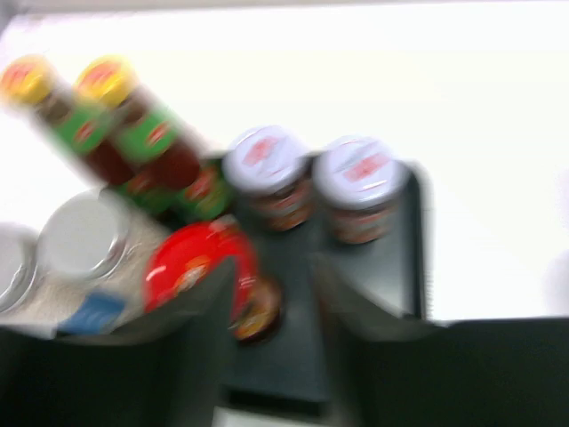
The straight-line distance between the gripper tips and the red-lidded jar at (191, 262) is 8.2 centimeters.
